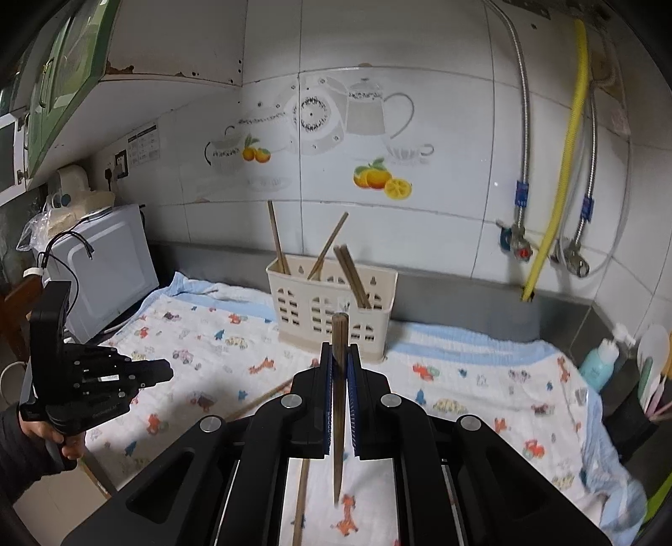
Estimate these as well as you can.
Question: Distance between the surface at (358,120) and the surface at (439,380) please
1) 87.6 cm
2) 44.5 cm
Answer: 2) 44.5 cm

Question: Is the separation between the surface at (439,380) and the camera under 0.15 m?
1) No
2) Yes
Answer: 1) No

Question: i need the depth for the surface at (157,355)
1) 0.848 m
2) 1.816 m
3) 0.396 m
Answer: 3) 0.396 m

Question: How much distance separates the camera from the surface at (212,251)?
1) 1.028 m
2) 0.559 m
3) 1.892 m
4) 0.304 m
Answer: 2) 0.559 m

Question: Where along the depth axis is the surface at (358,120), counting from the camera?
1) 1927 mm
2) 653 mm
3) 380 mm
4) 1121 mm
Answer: 3) 380 mm

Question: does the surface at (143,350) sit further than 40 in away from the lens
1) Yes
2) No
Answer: 2) No

